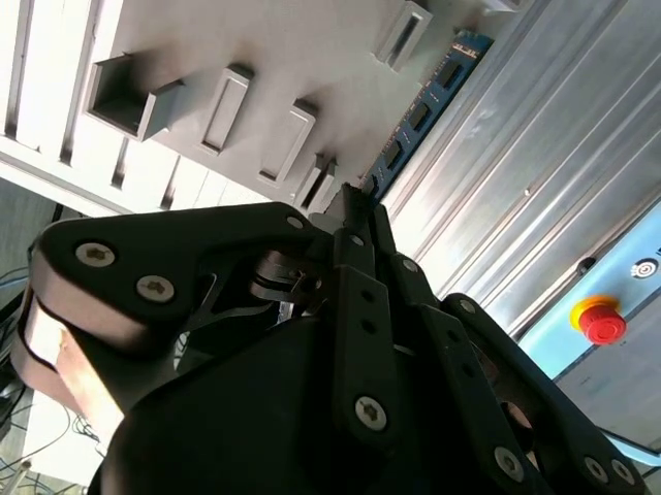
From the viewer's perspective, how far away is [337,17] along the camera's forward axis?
24.5cm

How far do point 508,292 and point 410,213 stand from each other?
4.63 inches

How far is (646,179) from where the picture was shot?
0.297m

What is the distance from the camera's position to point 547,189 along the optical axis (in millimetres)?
303

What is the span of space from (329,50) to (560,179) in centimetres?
19.0

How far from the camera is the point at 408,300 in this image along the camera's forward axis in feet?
0.367

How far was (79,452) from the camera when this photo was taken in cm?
176.5

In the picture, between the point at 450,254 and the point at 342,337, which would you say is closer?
the point at 342,337

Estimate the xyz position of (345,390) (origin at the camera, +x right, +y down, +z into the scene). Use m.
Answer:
(0.003, 0.024, 0.068)

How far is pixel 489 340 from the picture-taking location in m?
0.111

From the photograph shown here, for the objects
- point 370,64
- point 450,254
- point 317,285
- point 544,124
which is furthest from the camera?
point 450,254

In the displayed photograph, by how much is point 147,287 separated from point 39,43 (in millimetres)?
283

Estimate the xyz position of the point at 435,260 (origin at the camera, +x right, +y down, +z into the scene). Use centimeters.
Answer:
(8.8, 1.3, 34.0)

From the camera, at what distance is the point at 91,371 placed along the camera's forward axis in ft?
0.228

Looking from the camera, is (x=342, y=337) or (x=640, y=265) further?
(x=640, y=265)

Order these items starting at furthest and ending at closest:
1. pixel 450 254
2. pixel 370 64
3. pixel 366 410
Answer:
1. pixel 450 254
2. pixel 370 64
3. pixel 366 410

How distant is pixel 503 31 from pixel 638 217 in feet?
0.593

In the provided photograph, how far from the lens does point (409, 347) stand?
101 millimetres

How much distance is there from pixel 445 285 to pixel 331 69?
0.201m

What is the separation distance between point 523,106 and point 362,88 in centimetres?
11.0

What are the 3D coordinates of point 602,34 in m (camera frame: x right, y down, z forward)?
(0.169, -0.130, 0.250)

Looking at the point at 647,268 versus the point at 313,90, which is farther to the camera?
the point at 647,268

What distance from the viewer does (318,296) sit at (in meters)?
0.106
